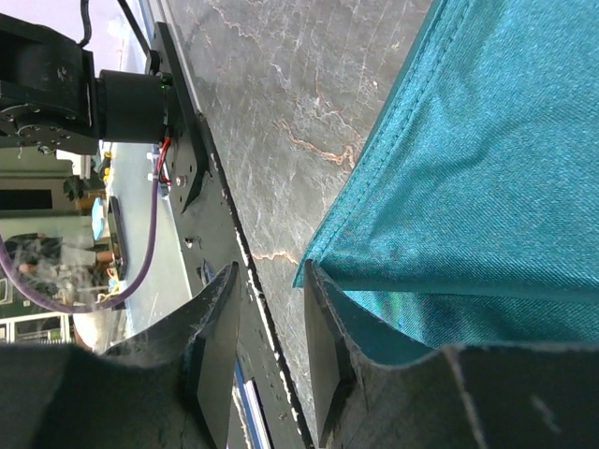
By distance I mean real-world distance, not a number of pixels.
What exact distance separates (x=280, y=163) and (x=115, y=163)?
0.620 meters

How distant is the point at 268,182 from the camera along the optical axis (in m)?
0.235

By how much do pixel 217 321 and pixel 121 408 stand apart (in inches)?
1.92

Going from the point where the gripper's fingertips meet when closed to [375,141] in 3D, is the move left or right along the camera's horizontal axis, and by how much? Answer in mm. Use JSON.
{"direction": "right", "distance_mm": 38}

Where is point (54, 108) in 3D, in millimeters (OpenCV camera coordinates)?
(-179, -85, 285)

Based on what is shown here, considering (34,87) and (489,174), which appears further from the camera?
(34,87)

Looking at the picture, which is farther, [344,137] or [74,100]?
[74,100]

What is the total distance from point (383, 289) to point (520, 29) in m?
0.092

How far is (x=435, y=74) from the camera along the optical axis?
12.9 centimetres

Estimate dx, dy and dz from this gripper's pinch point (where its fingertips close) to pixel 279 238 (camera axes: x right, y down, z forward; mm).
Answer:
(-1, -9, 77)

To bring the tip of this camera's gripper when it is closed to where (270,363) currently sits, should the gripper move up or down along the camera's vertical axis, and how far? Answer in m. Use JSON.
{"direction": "down", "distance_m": 0.067}

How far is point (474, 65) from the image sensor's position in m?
0.119

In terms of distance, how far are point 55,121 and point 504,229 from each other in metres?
0.310

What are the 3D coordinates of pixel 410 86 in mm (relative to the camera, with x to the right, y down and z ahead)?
(36, -45, 134)

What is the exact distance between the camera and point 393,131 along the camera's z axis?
141mm

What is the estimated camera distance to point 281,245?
0.225 metres

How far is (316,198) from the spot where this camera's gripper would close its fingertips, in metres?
0.056

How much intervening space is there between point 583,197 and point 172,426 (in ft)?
0.339

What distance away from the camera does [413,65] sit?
131mm

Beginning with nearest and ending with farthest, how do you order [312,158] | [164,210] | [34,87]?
[312,158], [34,87], [164,210]

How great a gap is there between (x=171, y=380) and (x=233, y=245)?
0.742ft

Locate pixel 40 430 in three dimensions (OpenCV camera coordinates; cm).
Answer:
(-2.0, 1.6, 3.0)

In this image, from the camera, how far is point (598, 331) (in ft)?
0.331

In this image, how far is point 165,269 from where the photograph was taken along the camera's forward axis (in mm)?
446

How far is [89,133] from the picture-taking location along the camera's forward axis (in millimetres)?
316

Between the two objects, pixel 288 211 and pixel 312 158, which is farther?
pixel 288 211

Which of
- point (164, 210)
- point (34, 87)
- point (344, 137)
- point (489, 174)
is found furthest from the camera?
point (164, 210)
